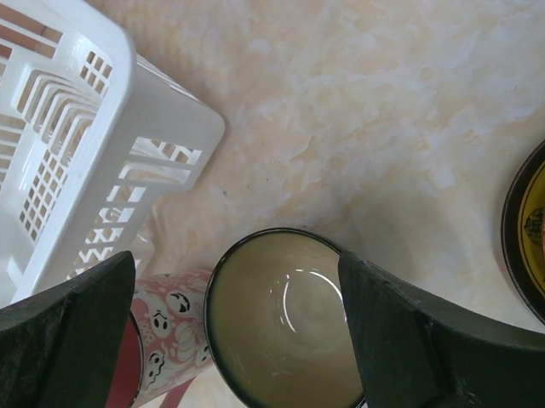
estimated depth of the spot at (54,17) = 39.2 cm
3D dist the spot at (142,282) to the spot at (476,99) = 25.7 cm
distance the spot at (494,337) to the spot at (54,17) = 49.0 cm
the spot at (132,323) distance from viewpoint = 21.9 cm
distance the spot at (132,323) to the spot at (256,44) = 25.2 cm
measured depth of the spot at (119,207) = 27.3 cm
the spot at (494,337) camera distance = 6.8 cm
